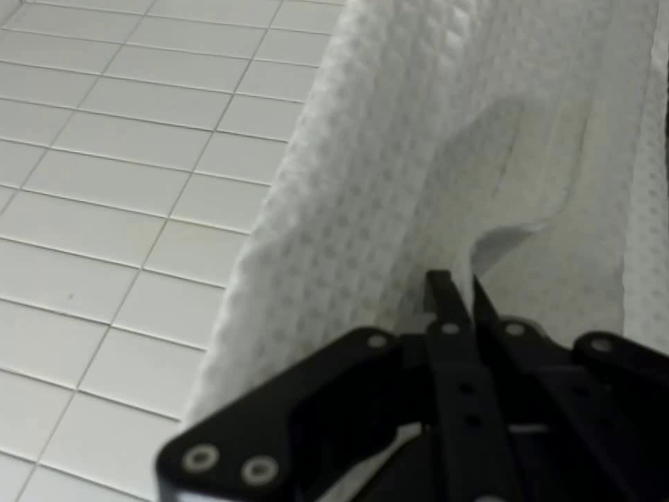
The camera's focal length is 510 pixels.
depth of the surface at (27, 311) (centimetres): 67.2
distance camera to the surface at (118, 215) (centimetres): 72.1
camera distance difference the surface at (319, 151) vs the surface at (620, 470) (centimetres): 10.2
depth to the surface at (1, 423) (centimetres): 60.9
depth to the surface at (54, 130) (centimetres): 82.1
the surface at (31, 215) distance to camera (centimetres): 74.6
